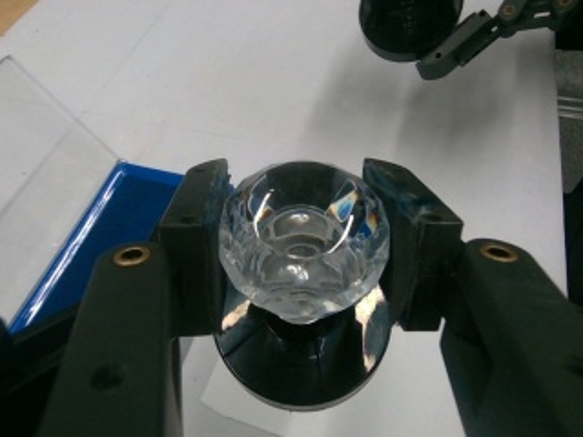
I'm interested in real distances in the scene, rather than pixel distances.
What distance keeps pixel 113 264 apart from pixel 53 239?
0.696 ft

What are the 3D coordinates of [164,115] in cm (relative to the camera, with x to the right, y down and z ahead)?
(-9.8, -8.0, 30.2)

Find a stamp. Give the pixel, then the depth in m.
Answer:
(303,239), 0.095 m

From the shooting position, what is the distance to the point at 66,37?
0.370 m

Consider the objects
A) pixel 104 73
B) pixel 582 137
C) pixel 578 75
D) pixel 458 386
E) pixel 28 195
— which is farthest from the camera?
pixel 578 75

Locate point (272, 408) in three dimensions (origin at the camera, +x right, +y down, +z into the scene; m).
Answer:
(-0.009, 0.091, 0.188)

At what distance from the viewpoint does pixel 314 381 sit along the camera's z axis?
0.340ft

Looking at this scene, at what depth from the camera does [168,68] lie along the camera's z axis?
333mm

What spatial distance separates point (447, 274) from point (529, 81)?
278 millimetres

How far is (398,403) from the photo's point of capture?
0.187 m

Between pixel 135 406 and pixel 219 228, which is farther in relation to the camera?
pixel 219 228

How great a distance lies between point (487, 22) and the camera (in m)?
0.200

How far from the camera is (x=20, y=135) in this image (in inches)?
8.29

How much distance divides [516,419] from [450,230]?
3.6 centimetres

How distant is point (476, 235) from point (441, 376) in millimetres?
85

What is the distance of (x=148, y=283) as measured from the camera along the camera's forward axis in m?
0.069

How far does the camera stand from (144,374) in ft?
0.169

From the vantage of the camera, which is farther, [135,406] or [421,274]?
[421,274]
